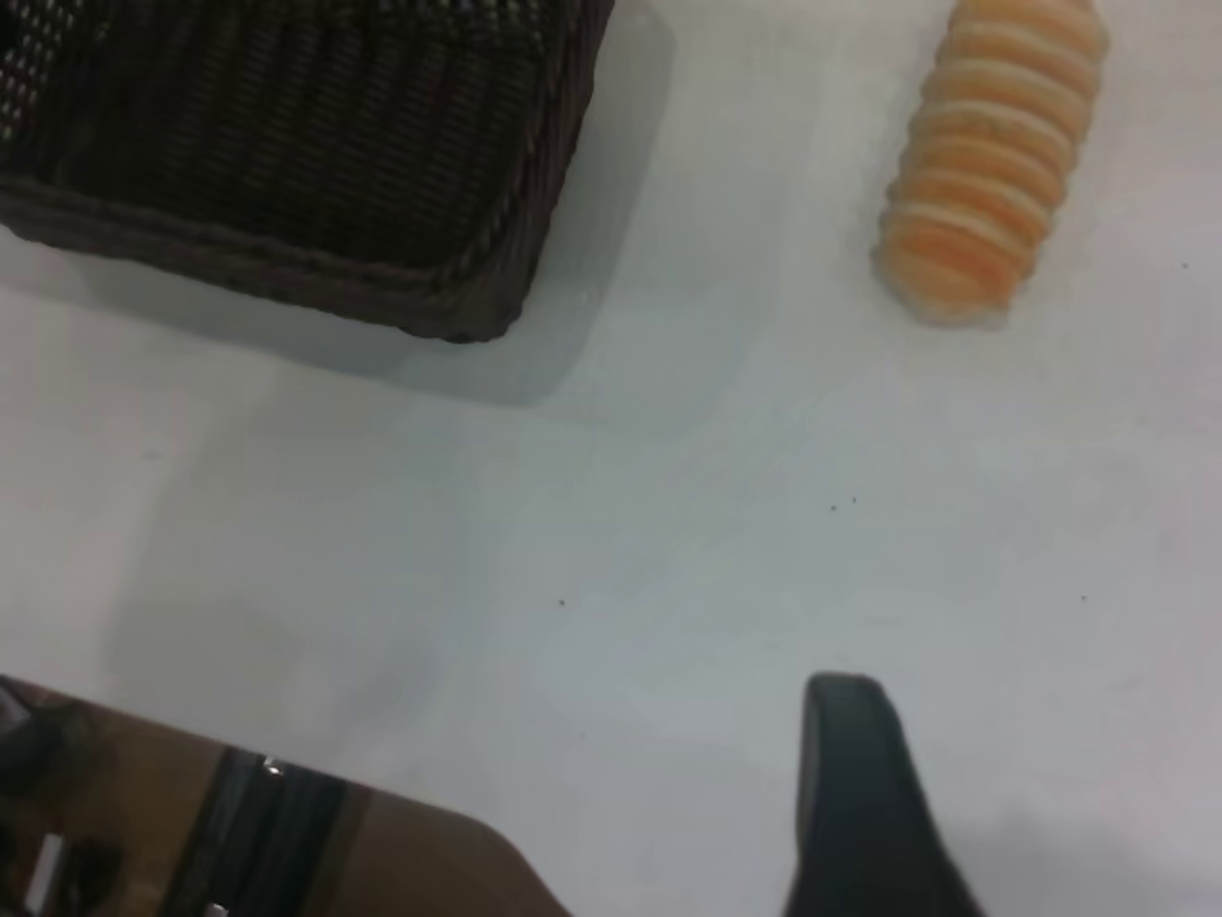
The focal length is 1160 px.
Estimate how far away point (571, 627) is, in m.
0.459
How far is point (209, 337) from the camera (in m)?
0.526
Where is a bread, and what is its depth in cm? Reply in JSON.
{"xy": [993, 153], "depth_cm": 44.0}
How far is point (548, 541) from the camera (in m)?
0.470
